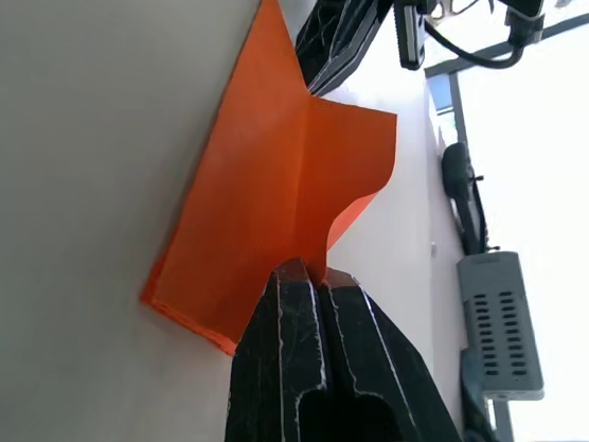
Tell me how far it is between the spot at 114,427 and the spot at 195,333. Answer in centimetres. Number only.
2.6
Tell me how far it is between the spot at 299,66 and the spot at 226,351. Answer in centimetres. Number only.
12.6
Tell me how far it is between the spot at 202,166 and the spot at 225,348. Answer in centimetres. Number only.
4.8
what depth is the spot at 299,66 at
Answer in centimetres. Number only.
18.0
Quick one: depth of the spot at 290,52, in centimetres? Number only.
17.7
